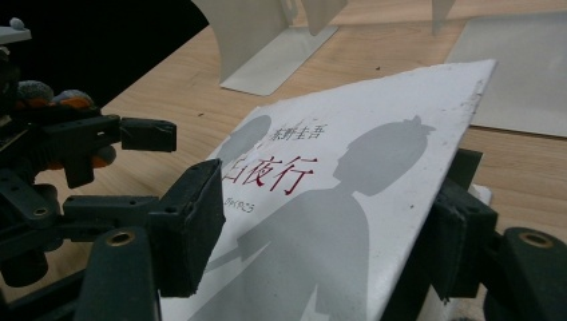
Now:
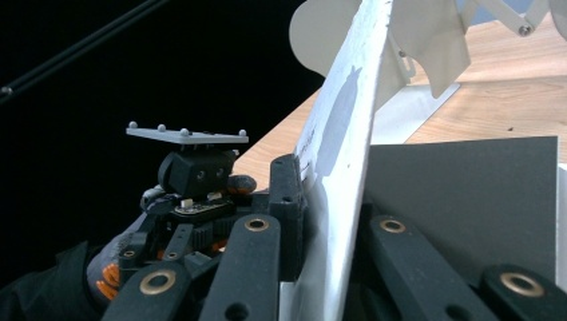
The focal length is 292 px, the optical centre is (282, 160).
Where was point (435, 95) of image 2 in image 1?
[312, 32]
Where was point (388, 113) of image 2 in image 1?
[268, 55]
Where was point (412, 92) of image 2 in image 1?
[294, 35]
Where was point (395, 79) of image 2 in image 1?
[277, 20]
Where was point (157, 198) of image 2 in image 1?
moved
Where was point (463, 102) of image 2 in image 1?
[339, 43]
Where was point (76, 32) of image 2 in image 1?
out of view
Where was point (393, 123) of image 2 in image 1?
[273, 65]
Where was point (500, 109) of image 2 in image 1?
[371, 50]
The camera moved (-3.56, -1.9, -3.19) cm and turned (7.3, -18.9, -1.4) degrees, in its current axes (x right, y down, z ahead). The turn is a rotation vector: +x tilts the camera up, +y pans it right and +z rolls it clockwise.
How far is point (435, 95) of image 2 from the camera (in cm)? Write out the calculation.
In image 1: (312, 32)
Lens distortion: small
Without the rotation = (312, 32) rotated by (-7.3, 18.9, 1.4) degrees = (416, 67)
Parallax in y = 67 - 95 = -28 px
Pixels from centre = 67 - 160 = -93 px
Depth = (focal length · move down - pixels from centre · move ahead) / parallax = (292 · (-1.9) - (-93) · (-3.19)) / (-28) = (-554.8 - 296.67) / (-28) = -851.47 / (-28) = 30.4 cm
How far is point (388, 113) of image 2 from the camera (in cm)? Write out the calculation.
In image 1: (268, 55)
Lens distortion: small
Without the rotation = (268, 55) rotated by (-7.3, 18.9, 1.4) degrees = (368, 93)
Parallax in x = 368 - 388 = -20 px
Pixels from centre = 368 - 282 = 86 px
Depth = (focal length · move right - pixels from centre · move ahead) / parallax = (292 · (-3.56) - 86 · (-3.19)) / (-20) = (-1039.52 - (-274.34)) / (-20) = -765.18 / (-20) = 38.3 cm
